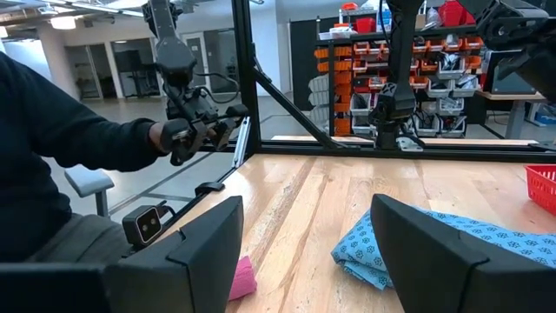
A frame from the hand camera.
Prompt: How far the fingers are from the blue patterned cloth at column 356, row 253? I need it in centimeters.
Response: ~24.4 centimeters

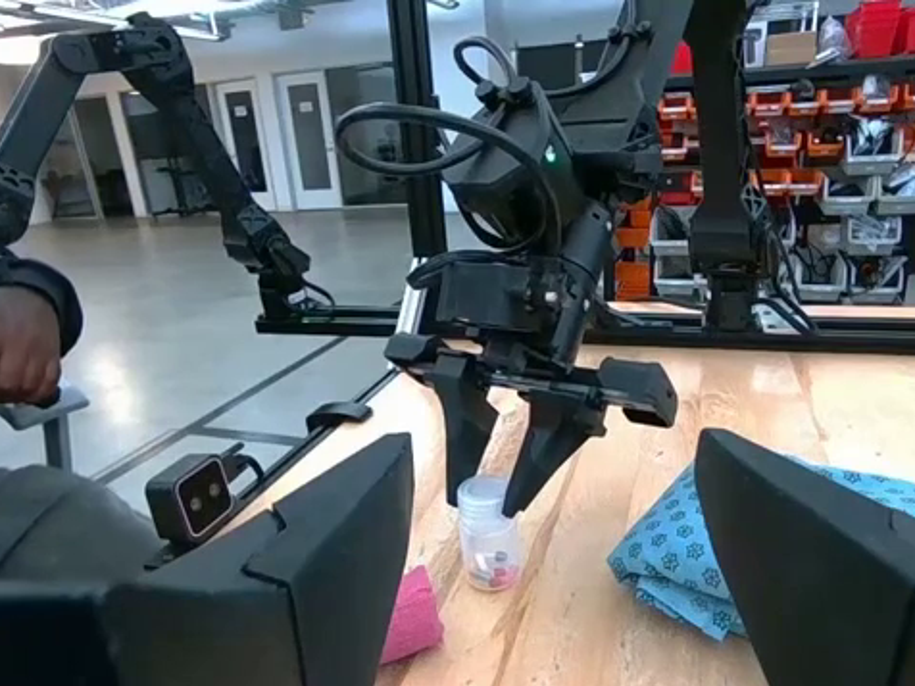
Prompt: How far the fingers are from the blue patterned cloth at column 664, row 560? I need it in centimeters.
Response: ~24.4 centimeters

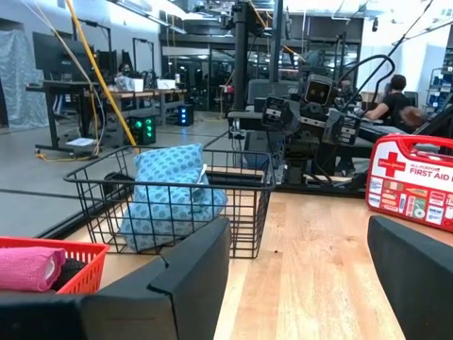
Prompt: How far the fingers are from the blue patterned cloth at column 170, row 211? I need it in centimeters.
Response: ~35.7 centimeters

